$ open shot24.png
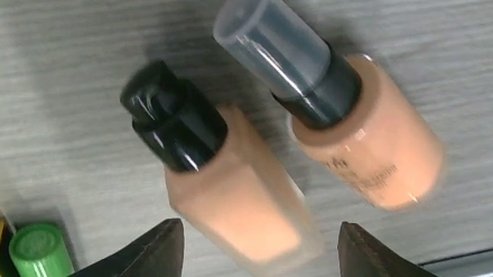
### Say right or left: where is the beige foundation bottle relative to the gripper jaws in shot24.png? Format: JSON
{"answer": "right"}

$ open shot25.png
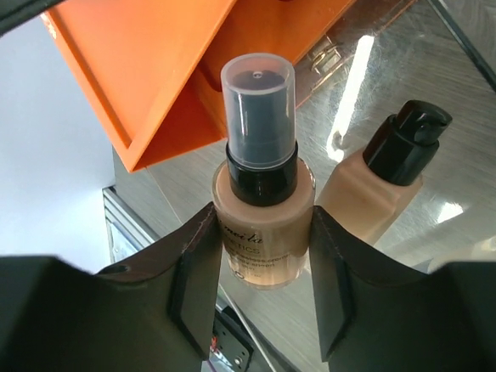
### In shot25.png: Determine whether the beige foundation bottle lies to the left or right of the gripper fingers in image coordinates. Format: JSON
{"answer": "right"}

